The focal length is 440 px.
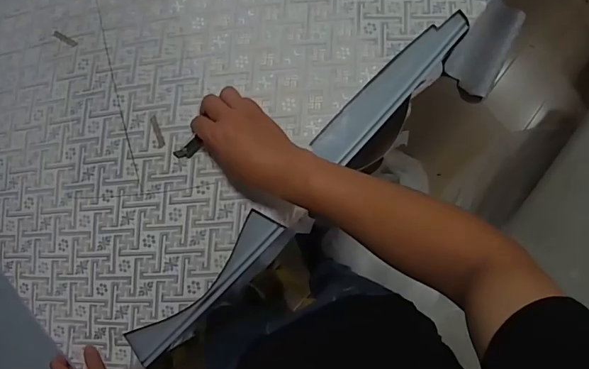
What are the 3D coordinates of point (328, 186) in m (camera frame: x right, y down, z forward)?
(0.035, 0.002, 0.449)

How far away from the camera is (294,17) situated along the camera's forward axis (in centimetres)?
56.5

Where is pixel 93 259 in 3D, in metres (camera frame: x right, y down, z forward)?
(-0.278, 0.107, 0.557)

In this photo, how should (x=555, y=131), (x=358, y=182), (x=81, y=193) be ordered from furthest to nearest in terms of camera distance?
(x=555, y=131), (x=81, y=193), (x=358, y=182)

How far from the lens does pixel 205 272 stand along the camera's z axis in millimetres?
555

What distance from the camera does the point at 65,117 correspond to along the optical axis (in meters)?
0.561

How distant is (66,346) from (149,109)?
0.366 metres

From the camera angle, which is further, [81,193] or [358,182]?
[81,193]

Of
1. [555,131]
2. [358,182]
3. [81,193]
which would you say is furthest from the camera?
[555,131]

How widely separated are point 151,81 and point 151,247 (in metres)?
0.226

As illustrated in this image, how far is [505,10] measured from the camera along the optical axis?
145.6cm

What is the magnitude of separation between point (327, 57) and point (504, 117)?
1154mm

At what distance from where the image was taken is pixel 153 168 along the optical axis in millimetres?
558

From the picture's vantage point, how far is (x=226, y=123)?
0.487 metres

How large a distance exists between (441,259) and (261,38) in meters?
0.365

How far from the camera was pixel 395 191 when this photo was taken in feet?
1.417

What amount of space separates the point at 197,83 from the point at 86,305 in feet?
1.151

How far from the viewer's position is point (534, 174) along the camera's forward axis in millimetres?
1367

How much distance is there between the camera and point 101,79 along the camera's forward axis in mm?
562

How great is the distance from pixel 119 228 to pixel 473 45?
1410mm

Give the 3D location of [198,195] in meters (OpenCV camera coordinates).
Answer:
(-0.124, 0.015, 0.559)

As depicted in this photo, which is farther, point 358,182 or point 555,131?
point 555,131
